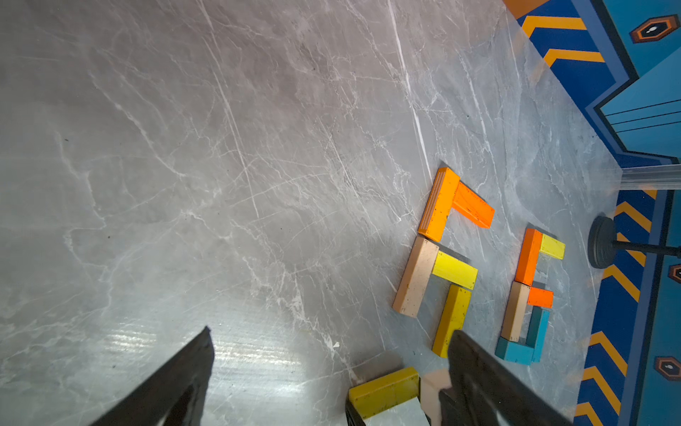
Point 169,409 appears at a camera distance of 0.067 m.
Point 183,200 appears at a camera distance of 0.190 m.
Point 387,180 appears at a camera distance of 0.279 m.
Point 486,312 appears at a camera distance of 0.379 m.
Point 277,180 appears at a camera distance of 0.222 m.
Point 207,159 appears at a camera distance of 0.196 m.
